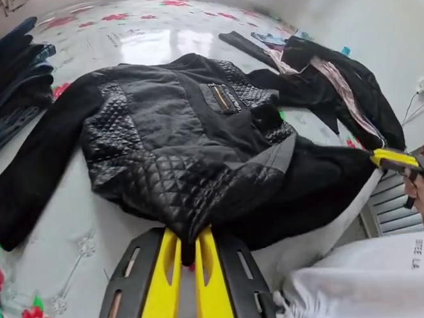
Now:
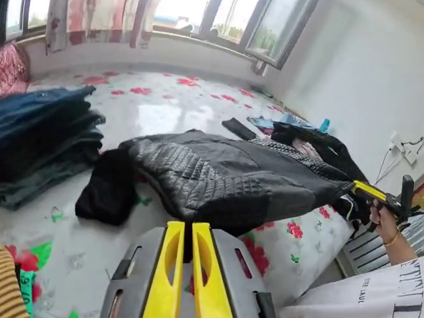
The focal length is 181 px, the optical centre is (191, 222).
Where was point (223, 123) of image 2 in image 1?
[221, 36]
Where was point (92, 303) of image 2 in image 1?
[53, 285]
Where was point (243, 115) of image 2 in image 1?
[247, 30]
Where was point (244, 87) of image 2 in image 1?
[246, 8]
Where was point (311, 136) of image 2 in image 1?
[333, 56]
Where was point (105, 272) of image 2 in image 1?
[64, 242]
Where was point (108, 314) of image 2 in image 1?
on the gripper
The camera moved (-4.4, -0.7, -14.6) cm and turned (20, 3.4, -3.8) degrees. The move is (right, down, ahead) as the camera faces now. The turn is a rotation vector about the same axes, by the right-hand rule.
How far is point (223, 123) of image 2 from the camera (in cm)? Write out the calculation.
Same point in image 1: (221, 36)
Lens distortion: too large to triangulate
Depth ≈ 92.3 cm
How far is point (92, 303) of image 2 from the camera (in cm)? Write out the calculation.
Same point in image 1: (53, 285)
Lens distortion: too large to triangulate
Depth ≈ 32.4 cm
